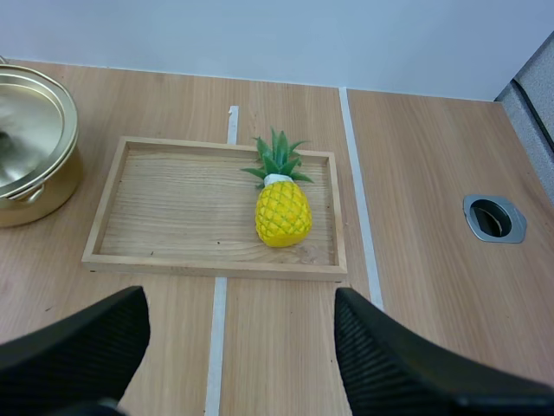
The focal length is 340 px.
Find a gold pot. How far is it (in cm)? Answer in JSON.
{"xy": [41, 166], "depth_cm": 30.8}
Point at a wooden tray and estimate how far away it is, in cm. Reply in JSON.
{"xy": [177, 205], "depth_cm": 37.5}
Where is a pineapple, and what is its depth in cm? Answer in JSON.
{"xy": [283, 214], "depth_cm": 32.0}
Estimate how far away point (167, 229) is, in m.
0.360
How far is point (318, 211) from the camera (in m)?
0.392
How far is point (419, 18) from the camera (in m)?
0.429
